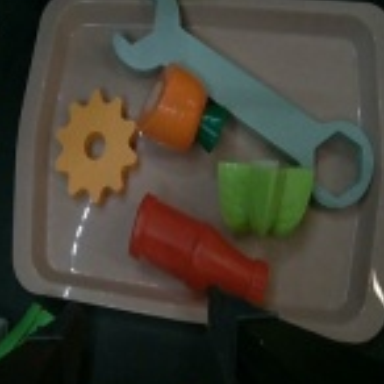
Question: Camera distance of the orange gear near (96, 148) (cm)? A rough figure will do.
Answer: 27 centimeters

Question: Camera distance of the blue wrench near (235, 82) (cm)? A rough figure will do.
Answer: 26 centimeters

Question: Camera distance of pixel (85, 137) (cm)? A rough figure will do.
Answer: 26 centimeters

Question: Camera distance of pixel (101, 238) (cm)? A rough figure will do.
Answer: 26 centimeters

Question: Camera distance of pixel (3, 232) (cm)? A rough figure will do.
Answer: 26 centimeters

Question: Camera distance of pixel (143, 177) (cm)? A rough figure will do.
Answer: 26 centimeters

